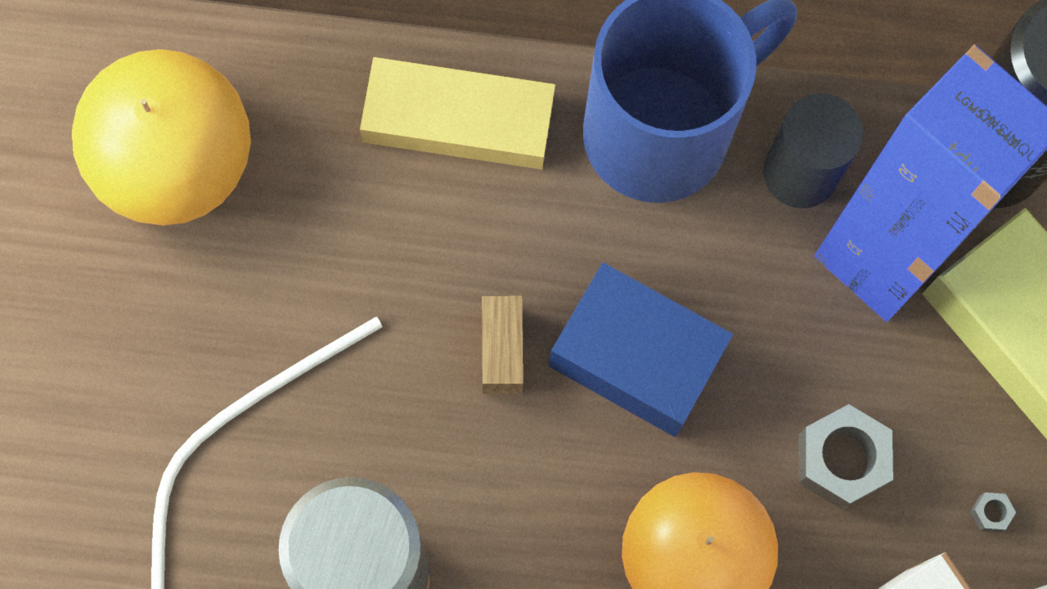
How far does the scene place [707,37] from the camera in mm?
812

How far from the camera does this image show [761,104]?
865 millimetres

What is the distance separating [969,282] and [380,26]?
30.1 centimetres

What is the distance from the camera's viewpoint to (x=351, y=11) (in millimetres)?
1857

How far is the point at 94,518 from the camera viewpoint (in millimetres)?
809

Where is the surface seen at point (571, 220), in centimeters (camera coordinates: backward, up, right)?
(-84.8, 3.5, 2.2)

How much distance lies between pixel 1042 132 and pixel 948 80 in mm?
39

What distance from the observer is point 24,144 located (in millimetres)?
852

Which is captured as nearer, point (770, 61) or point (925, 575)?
point (925, 575)

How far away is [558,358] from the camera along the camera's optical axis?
2.642 feet

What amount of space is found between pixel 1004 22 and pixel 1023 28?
118.5 centimetres

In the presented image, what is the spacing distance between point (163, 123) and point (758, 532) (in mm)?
308

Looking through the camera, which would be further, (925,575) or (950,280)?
(950,280)

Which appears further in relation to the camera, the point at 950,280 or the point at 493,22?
the point at 493,22

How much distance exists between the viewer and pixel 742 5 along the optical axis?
6.125ft

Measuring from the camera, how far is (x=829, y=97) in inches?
31.68

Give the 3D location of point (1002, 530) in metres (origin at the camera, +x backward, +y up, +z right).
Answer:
(-0.811, -0.106, 0.214)

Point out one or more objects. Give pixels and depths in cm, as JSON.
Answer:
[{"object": "block", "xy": [457, 113], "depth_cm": 84.1}, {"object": "cylinder", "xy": [812, 150], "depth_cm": 79.8}]
